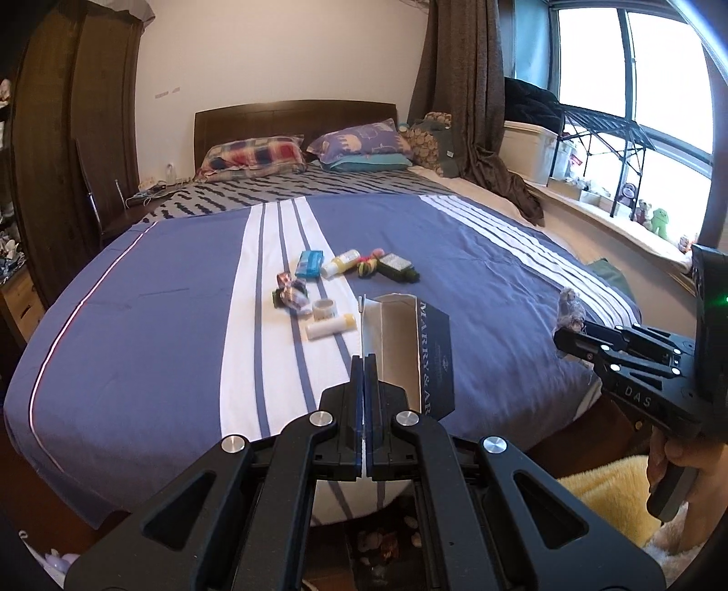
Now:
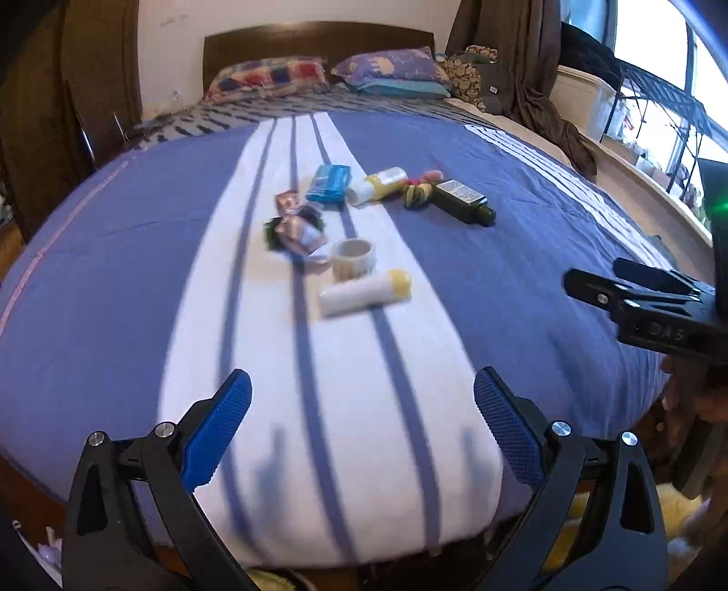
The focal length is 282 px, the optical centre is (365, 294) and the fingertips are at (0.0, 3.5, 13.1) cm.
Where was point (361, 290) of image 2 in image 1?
[328, 325]
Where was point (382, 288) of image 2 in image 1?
[340, 324]
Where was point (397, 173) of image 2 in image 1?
[353, 254]
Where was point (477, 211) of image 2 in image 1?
[406, 274]
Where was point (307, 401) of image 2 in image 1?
[305, 388]
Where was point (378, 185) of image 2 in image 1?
[340, 264]
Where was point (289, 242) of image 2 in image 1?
[288, 302]
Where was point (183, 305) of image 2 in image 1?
[224, 346]
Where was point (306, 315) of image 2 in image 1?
[300, 340]
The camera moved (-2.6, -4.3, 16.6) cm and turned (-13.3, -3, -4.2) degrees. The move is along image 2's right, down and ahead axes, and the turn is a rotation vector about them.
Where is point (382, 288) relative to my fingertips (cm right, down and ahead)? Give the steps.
Match in image 1: (340, 324)
Lens distortion: small
With the camera's turn undone = (340, 324) rotated by (13.3, 3, 4.2) degrees = (355, 257)
Parallax in y = 257 − 288 = -31 px
Pixels from centre = 257 − 294 = -37 px
Depth = (focal length × move down − pixels from centre × move ahead) ÷ parallax = (282 × (-4.3) − (-37) × 16.6) ÷ (-31) = (-1212.6 − (-614.2)) ÷ (-31) = -598.4 ÷ (-31) = 19.3 cm
Right of the camera = (x − centre x) × depth ÷ focal length = (382 − 365) × 19.3 ÷ 282 = 1.2 cm
Down from the camera = (y − centre y) × depth ÷ focal length = (288 − 294) × 19.3 ÷ 282 = -0.4 cm
Offset = (right, down, depth) − fingertips = (1.2, -0.4, 19.3) − (0.0, 3.5, 13.1) = (1.2, -3.9, 6.2) cm
Would the fingertips close on that exact spot? no
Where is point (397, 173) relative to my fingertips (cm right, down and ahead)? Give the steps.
Match in image 1: (353, 254)
Lens distortion: too large to triangulate
Estimated depth ≈ 31.3 cm
Right of the camera ≈ 3.9 cm
Down from the camera ≈ -14.4 cm
Offset = (right, down, depth) − fingertips = (3.9, -14.4, 31.3) − (0.0, 3.5, 13.1) = (3.9, -17.9, 18.2) cm
Would the fingertips close on that exact spot? no
